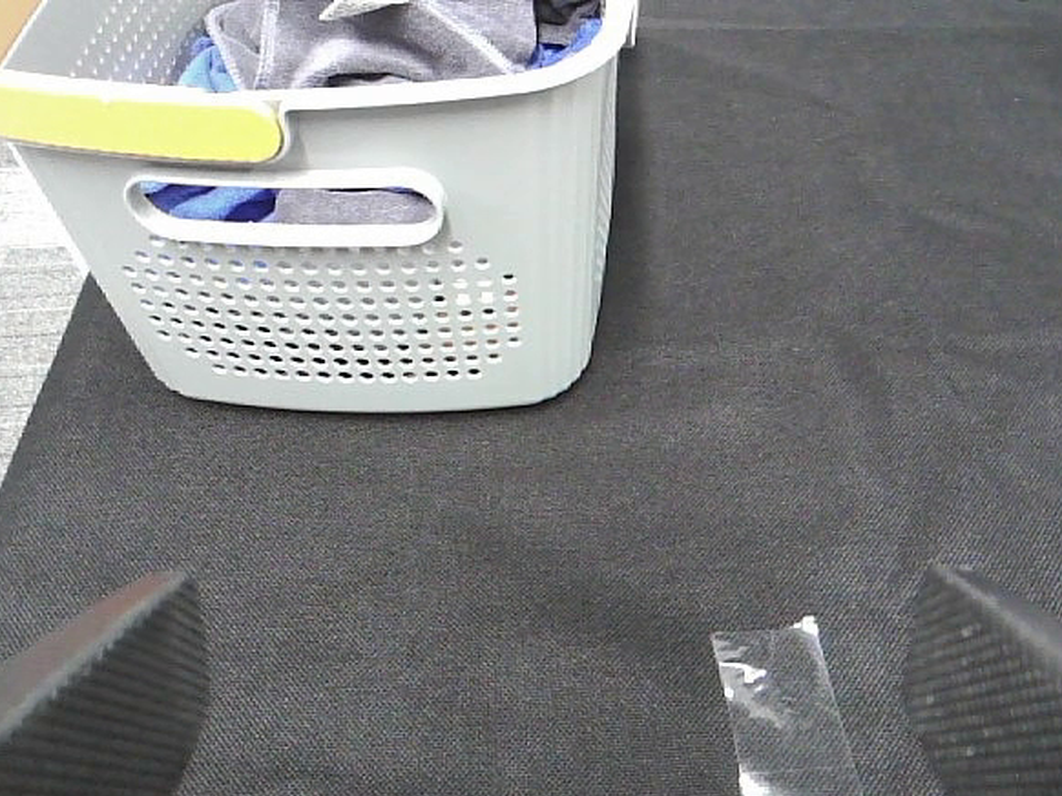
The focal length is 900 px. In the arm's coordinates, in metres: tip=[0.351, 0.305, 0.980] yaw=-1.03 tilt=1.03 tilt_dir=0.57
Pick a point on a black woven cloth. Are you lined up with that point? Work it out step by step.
Black woven cloth: at (854, 274)
Going straight down, the gripper lands: below the image
Gap right in the image ≈ 0.163 m
Gap up in the image ≈ 0.322 m
Image right, in the arm's axes = (cos(yaw), sin(yaw)) = (cos(-1.03), sin(-1.03)) = (0.515, -0.857)
Image up, in the arm's axes = (-sin(yaw), cos(yaw)) = (0.857, 0.515)
Move = gap right × image right + gap up × image up = 0.163 × (0.515, -0.857) + 0.322 × (0.857, 0.515) = (0.360, 0.026) m
Goal = tip + move = (0.351, 0.305) + (0.360, 0.026) = (0.711, 0.331) m
Length of the move = √(0.360² + 0.026²) = 0.361 m
Lined up (within 0.02 m)? 0.361 ≥ 0.02, so no
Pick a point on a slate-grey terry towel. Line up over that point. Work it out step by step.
Slate-grey terry towel: at (371, 37)
Going straight down, the gripper lands: below the image
Gap right in the image ≈ -0.096 m
Gap up in the image ≈ 0.373 m
Image right, in the arm's axes = (cos(yaw), sin(yaw)) = (cos(-1.03), sin(-1.03)) = (0.515, -0.857)
Image up, in the arm's axes = (-sin(yaw), cos(yaw)) = (0.857, 0.515)
Move = gap right × image right + gap up × image up = -0.096 × (0.515, -0.857) + 0.373 × (0.857, 0.515) = (0.270, 0.274) m
Goal = tip + move = (0.351, 0.305) + (0.270, 0.274) = (0.621, 0.579) m
Length of the move = √(0.270² + 0.274²) = 0.385 m
Lined up to begin with (within 0.02 m)? 0.385 ≥ 0.02, so no
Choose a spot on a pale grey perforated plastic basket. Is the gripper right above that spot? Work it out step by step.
Pale grey perforated plastic basket: at (364, 311)
Going straight down, the gripper lands: below the image
Gap right in the image ≈ -0.087 m
Gap up in the image ≈ 0.220 m
Image right, in the arm's axes = (cos(yaw), sin(yaw)) = (cos(-1.03), sin(-1.03)) = (0.515, -0.857)
Image up, in the arm's axes = (-sin(yaw), cos(yaw)) = (0.857, 0.515)
Move = gap right × image right + gap up × image up = -0.087 × (0.515, -0.857) + 0.220 × (0.857, 0.515) = (0.144, 0.188) m
Goal = tip + move = (0.351, 0.305) + (0.144, 0.188) = (0.495, 0.493) m
Length of the move = √(0.144² + 0.188²) = 0.237 m
Lined up (within 0.02 m)? 0.237 ≥ 0.02, so no
